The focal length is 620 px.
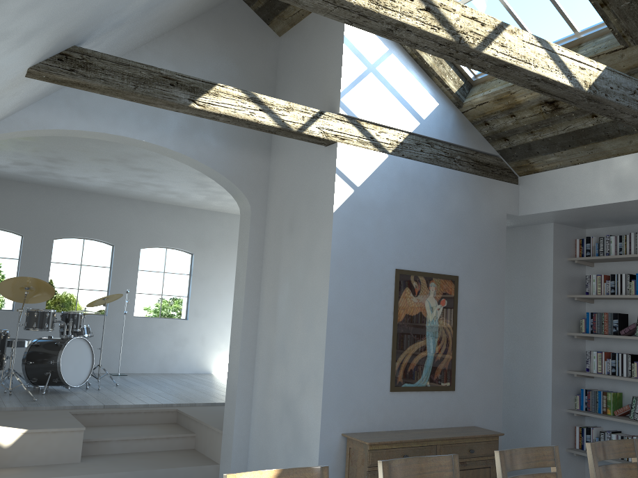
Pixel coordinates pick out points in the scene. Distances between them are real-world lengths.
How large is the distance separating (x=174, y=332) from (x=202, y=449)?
465 centimetres

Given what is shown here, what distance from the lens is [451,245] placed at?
5.73 m

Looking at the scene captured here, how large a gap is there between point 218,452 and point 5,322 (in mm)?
5185

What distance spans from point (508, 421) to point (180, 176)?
525cm

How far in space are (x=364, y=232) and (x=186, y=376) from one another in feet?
20.7

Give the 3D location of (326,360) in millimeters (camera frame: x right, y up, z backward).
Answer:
(62, -970, -4940)

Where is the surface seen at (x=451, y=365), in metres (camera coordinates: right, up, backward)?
(1.20, -1.15, -5.61)

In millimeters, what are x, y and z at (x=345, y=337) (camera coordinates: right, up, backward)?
(216, -804, -5045)

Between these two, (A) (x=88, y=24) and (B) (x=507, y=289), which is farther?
(B) (x=507, y=289)

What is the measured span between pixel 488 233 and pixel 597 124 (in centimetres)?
142

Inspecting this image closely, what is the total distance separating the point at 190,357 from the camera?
10965 millimetres

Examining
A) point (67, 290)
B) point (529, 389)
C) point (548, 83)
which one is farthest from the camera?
point (67, 290)

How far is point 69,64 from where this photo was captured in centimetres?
411

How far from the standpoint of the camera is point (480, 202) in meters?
5.96

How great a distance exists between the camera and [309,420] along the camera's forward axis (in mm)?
5011

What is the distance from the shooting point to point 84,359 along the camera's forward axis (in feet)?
26.3

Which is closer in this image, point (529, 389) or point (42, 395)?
point (529, 389)

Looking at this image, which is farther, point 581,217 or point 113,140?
point 581,217

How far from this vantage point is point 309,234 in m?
5.39

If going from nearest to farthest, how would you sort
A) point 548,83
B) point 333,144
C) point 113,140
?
point 548,83
point 333,144
point 113,140

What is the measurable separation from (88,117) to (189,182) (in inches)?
142

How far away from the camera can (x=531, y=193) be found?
20.1 ft

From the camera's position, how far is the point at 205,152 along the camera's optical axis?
19.4 feet
